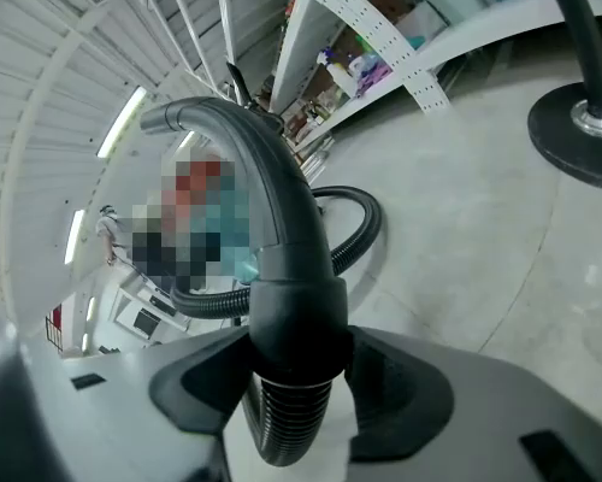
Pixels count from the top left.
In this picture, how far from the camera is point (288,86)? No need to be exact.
112 cm
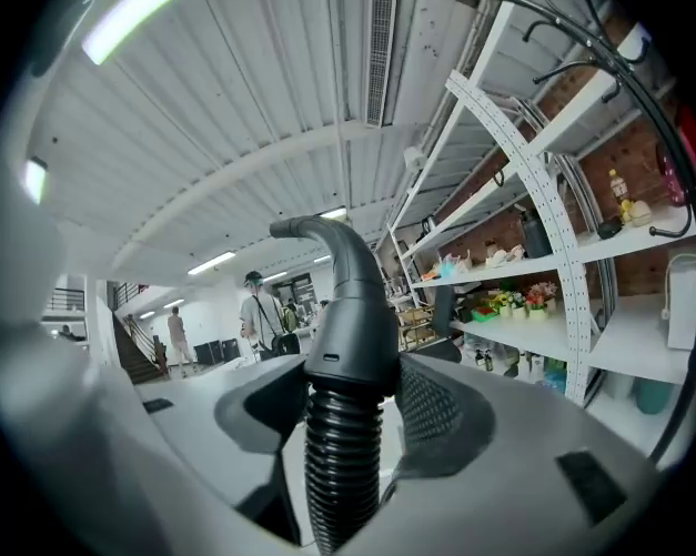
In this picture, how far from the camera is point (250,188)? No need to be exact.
199 cm
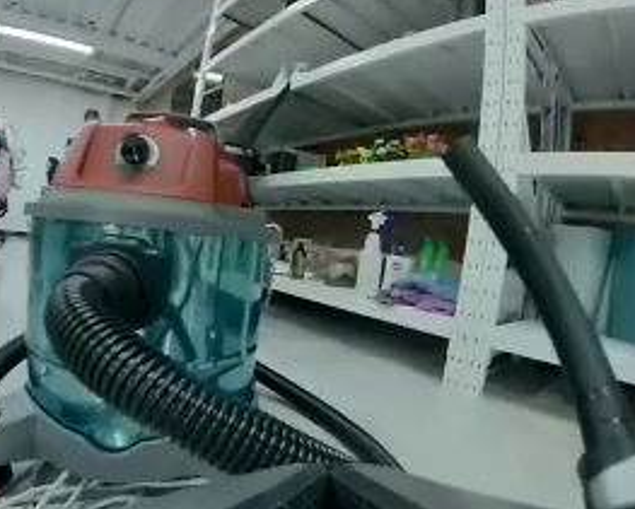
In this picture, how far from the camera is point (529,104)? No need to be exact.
131 cm
